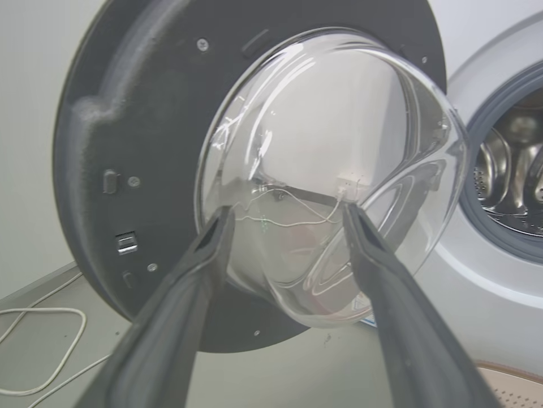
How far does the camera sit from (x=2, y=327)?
2.485 ft

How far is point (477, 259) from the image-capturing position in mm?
495

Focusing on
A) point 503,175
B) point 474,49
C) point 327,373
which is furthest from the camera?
point 503,175

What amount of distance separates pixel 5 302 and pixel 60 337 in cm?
27.1

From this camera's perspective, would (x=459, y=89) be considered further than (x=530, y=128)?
No

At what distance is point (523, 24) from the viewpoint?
0.333m

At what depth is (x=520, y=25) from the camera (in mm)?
335

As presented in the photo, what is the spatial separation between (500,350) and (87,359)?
90.0 centimetres

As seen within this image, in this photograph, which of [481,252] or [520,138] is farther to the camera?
[520,138]

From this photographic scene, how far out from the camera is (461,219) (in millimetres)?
484

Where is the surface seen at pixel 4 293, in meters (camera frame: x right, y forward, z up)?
(-0.764, 0.826, -0.257)

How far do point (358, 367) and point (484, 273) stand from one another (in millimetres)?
338

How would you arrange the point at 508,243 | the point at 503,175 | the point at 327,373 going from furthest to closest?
the point at 503,175
the point at 327,373
the point at 508,243

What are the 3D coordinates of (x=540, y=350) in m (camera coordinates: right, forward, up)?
(0.519, 0.482, -0.285)

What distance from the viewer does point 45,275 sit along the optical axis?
2.866ft

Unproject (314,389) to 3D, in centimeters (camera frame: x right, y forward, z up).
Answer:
(8.9, 58.6, -39.1)

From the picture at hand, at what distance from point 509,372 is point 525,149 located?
1.834 feet

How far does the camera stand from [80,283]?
0.895 metres

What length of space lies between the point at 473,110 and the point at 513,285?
0.334m

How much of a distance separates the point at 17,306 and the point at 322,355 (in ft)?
2.850

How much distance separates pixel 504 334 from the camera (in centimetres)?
50.8

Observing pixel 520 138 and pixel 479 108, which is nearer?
pixel 479 108

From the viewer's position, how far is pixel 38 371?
0.641 metres
